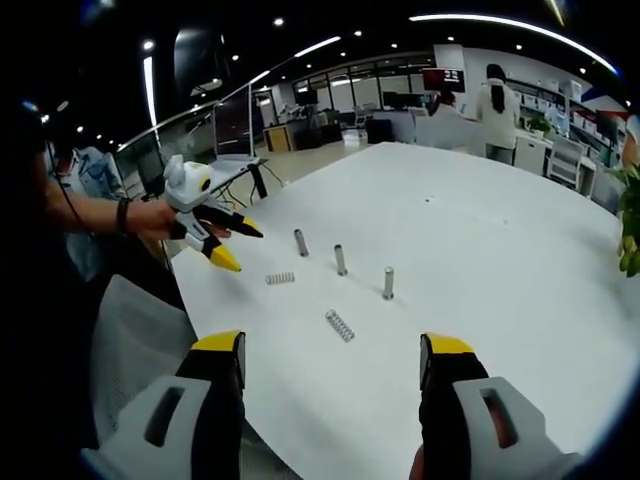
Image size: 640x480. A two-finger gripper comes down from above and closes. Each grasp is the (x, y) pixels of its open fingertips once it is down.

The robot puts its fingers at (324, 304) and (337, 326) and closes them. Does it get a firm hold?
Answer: No

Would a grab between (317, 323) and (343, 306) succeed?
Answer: Yes

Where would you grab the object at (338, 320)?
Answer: [[313, 326], [348, 305]]

